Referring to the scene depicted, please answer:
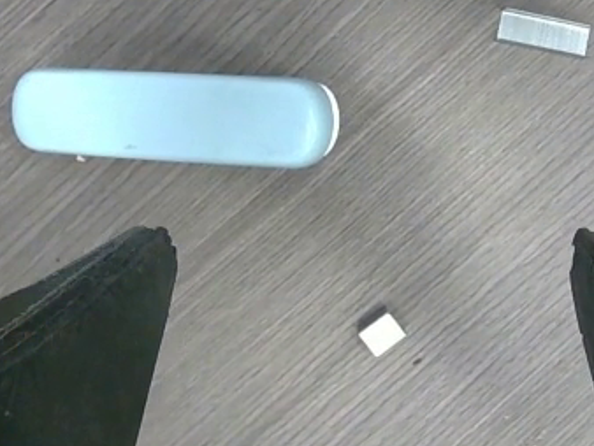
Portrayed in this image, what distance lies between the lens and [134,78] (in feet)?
0.720

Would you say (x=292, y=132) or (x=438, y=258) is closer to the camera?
(x=292, y=132)

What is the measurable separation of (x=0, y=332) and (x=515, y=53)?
0.215 metres

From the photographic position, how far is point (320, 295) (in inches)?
10.76

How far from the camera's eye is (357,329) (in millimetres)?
275

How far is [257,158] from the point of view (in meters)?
0.213

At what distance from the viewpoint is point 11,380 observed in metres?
0.091

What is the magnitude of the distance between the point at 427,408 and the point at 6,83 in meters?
0.204

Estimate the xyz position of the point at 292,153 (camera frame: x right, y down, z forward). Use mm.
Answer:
(-1, -21, 211)

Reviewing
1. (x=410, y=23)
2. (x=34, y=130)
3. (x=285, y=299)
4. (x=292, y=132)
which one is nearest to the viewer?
(x=292, y=132)

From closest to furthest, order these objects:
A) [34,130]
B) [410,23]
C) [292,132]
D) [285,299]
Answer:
[292,132] → [34,130] → [410,23] → [285,299]

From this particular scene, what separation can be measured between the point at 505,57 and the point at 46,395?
21.0 centimetres

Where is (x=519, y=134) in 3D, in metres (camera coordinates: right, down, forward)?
(0.086, -0.034, 0.258)

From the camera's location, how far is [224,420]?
0.284 meters

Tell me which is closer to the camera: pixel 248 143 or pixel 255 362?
pixel 248 143

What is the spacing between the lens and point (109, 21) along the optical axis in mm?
261

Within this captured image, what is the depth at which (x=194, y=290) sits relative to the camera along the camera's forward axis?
276 millimetres

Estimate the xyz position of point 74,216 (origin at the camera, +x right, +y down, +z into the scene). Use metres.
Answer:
(-0.083, -0.003, 0.274)

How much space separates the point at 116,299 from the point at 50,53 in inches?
6.73

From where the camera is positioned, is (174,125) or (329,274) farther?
(329,274)

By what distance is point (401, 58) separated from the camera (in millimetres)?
257

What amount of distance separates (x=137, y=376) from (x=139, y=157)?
10.3 cm

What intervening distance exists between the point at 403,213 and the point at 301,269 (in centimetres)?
4.5
